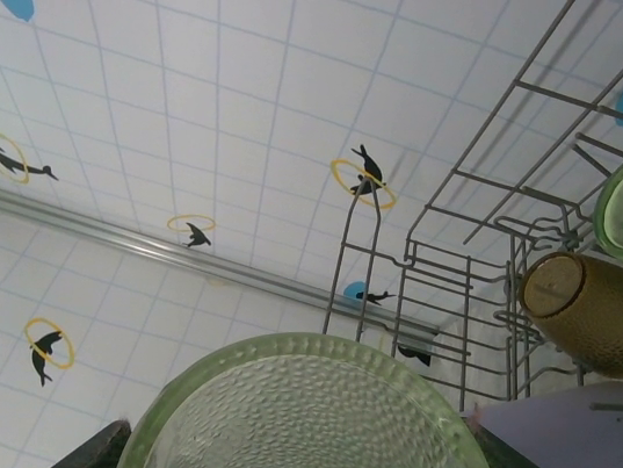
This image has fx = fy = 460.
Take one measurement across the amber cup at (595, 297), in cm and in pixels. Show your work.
Actual span ≈ 6.9 cm
Edges: (573, 357), (609, 264)
Span in pixels = √((609 - 573)² + (357 - 264)²) = 100 px
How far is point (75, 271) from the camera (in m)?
0.866
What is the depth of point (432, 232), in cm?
65.4
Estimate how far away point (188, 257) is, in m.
0.883
